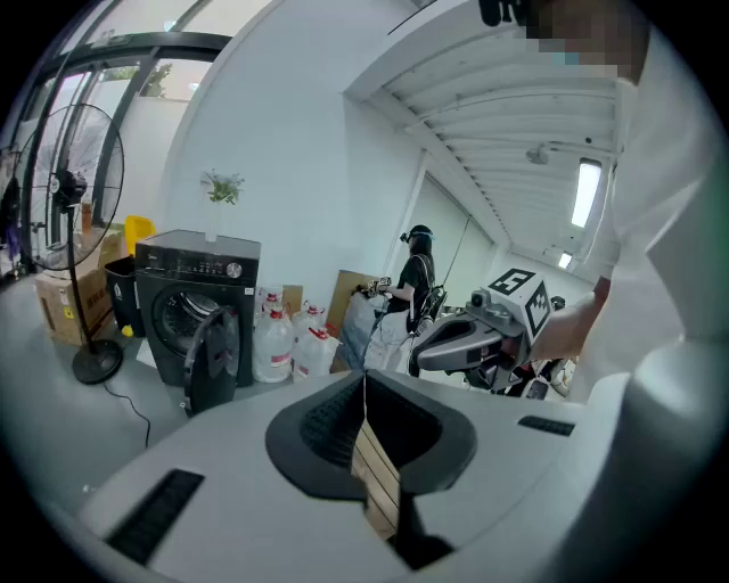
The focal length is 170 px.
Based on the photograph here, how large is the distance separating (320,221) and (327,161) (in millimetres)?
543

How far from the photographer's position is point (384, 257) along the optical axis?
202.1 cm

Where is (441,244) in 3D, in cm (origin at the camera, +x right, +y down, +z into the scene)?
(129.1, -78.0, 270.9)

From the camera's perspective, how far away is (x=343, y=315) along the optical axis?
197.8cm

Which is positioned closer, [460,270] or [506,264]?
[460,270]

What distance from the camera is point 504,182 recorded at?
1.838 meters

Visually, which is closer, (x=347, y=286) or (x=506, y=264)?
(x=347, y=286)

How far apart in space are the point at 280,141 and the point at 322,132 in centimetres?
37.3

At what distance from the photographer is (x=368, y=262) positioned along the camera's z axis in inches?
75.67

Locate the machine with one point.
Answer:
(194, 296)

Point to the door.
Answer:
(214,355)

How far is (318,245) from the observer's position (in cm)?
153.9

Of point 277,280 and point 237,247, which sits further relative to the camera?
point 277,280

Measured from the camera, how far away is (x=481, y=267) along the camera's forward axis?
3.993 meters

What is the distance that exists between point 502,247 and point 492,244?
56.3cm

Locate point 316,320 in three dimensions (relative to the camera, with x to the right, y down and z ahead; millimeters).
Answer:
(-404, 251, 1384)

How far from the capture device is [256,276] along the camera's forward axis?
71.1cm

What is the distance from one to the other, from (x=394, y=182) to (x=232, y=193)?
5.205 ft

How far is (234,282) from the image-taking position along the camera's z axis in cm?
65.9
